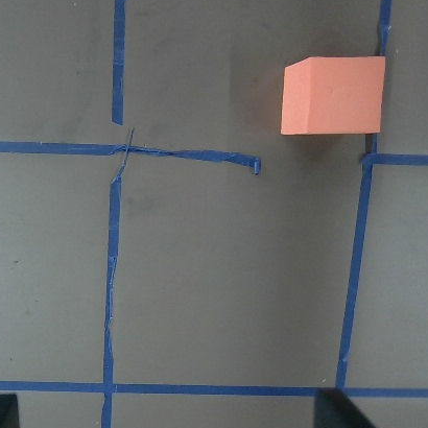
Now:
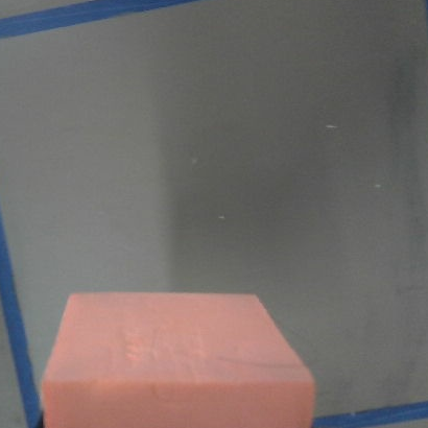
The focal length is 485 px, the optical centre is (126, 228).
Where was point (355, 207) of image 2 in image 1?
[61, 16]
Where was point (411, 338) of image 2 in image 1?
[84, 105]
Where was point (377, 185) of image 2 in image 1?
[76, 5]
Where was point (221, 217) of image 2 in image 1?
out of view
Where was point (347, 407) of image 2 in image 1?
[41, 141]
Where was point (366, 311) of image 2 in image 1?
[60, 83]
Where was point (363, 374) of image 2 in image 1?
[54, 122]
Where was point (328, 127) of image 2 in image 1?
out of view
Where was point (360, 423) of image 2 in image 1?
[48, 152]
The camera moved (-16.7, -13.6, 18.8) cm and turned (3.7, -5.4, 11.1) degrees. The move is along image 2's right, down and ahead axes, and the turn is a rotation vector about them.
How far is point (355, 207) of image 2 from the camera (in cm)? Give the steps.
Match in image 1: (61, 16)
Lens distortion: small
Without the rotation = (61, 16) rotated by (-3.7, 5.4, -11.1) degrees = (73, 66)
Shift in x = 73 − 355 = -282 px
Pixels from centre = 73 − 126 = -53 px
Depth = (focal length × move right − pixels from centre × move ahead) / shift = (485 × (-16.7) − (-53) × 18.8) / (-282) = (-8099.5 − (-996.4)) / (-282) = -7103.1 / (-282) = 25.2 cm
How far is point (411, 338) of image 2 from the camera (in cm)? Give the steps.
Match in image 1: (84, 105)
Lens distortion: small
Without the rotation = (84, 105) rotated by (-3.7, 5.4, -11.1) degrees = (110, 144)
Shift in x = 110 − 411 = -301 px
Pixels from centre = 110 − 126 = -16 px
Depth = (focal length × move right − pixels from centre × move ahead) / shift = (485 × (-16.7) − (-16) × 18.8) / (-301) = (-8099.5 − (-300.8)) / (-301) = -7798.7 / (-301) = 25.9 cm
